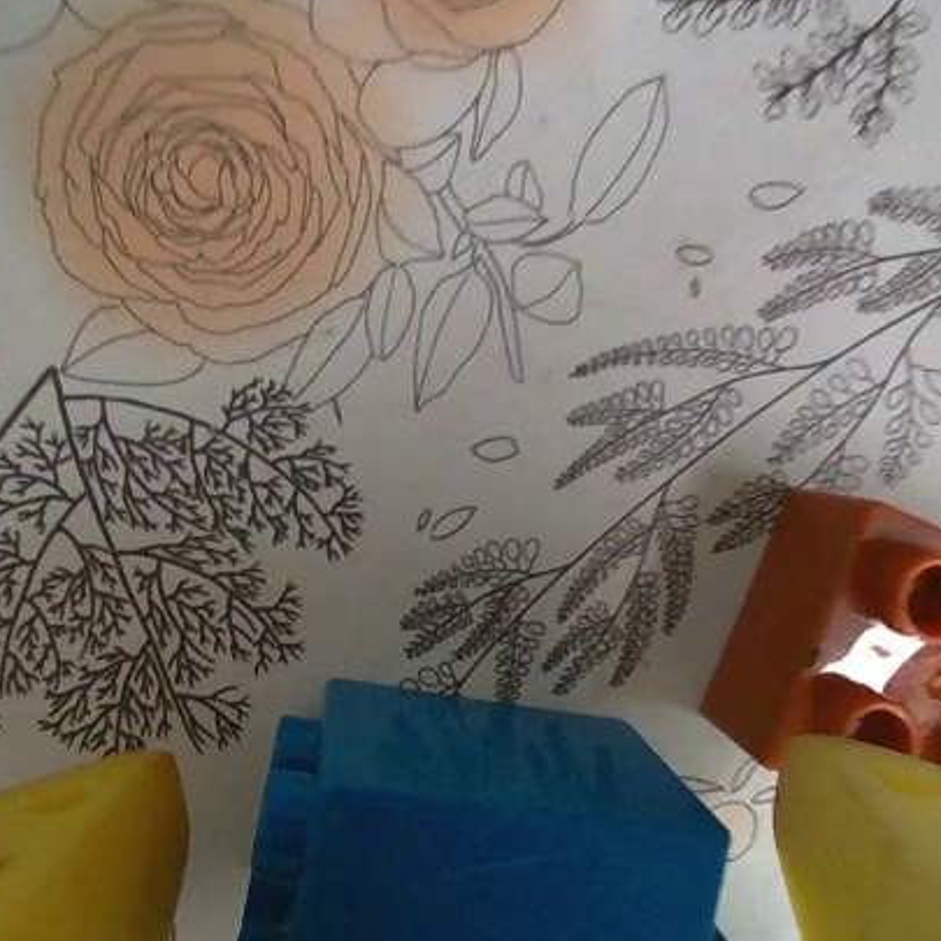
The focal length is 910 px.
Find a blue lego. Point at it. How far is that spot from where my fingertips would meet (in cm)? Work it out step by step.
Where the fingertips would meet: at (480, 790), depth ≈ 9.4 cm
Blue lego: at (463, 853), depth ≈ 7.9 cm
Ahead = object depth − fingertip depth = 7.9 − 9.4 = -1.5 cm
Right of the fingertips ≈ -0.2 cm
Down from the fingertips ≈ 0.0 cm
Straight-line distance = √(ahead² + right² + down²) = √((-1.5)² + (-0.2)² + 0.0²) = 1.5 cm
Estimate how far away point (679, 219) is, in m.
0.112
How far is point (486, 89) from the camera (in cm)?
10.8
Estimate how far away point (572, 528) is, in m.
0.112
